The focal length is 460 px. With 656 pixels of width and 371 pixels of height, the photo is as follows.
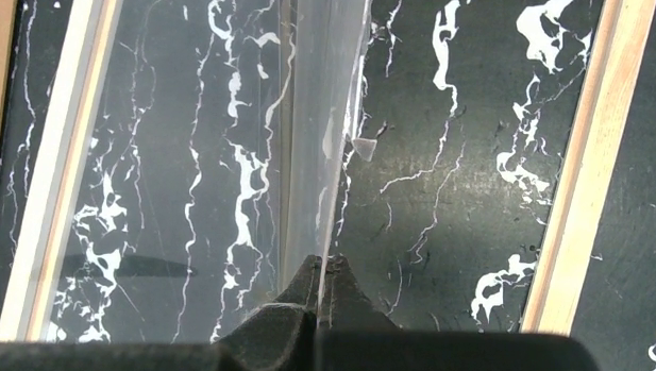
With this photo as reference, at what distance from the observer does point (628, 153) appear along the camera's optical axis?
23.7cm

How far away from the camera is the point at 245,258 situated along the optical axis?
0.287 m

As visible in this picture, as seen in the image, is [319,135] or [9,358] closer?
[9,358]

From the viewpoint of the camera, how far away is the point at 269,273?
0.283 m

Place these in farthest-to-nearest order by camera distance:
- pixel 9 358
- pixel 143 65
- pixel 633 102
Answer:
1. pixel 143 65
2. pixel 633 102
3. pixel 9 358

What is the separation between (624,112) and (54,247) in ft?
1.155

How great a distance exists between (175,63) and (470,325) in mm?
246

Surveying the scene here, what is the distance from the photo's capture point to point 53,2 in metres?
0.339

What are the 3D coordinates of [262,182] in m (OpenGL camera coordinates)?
(-0.040, 0.002, -0.288)

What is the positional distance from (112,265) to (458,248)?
8.88 inches

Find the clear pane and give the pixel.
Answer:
(328,79)

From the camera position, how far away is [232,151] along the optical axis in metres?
0.295

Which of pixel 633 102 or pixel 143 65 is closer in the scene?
pixel 633 102

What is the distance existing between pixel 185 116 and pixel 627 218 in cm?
26.7

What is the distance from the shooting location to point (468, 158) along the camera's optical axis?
257 mm

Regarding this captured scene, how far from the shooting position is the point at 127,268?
0.308 metres

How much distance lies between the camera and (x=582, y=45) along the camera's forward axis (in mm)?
246

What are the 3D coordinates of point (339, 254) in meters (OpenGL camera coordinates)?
(0.007, -0.041, -0.272)
